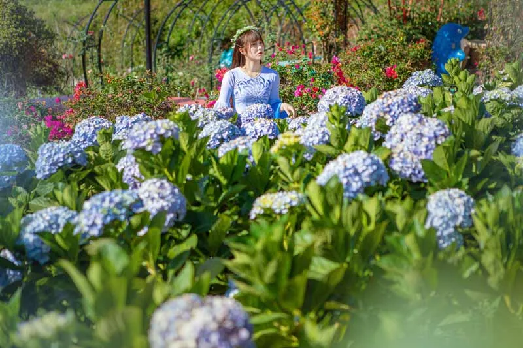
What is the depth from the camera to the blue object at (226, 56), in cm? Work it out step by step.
Opposite edges: (229, 47), (228, 68)
Physical size across the line of sight ≈ 35.5 cm
Size in the image = √((229 - 228)² + (68 - 47)²) = 21 px
Focal length ≈ 600 px
Depth = focal length × physical size / size in the image = 600 × 35.5 / 21 = 1014.3 cm
